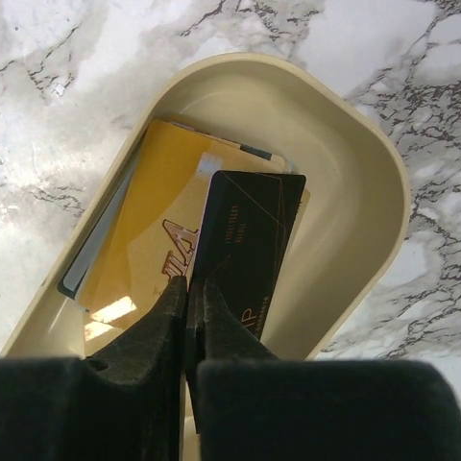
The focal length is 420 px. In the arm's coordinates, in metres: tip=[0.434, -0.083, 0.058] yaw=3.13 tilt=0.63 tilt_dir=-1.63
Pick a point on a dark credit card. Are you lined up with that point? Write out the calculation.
Dark credit card: at (253, 199)
Going straight down, the gripper lands at: (193, 266)
Gap right in the picture ≈ 0.022 m
Gap up in the picture ≈ 0.030 m
Picture right, in the arm's axes = (cos(yaw), sin(yaw)) = (cos(3.13), sin(3.13)) = (-1.000, 0.012)
Picture up, in the arm's axes = (-sin(yaw), cos(yaw)) = (-0.012, -1.000)
Move = gap right · picture right + gap up · picture up = 0.022 · (-1.000, 0.012) + 0.030 · (-0.012, -1.000) = (-0.022, -0.030) m
Goal = tip + move = (0.434, -0.083) + (-0.022, -0.030) = (0.412, -0.113) m
Distance to move = √((-0.022)² + (-0.030)²) = 0.037 m
Lined up (within 0.02 m)? 0.037 ≥ 0.02, so no
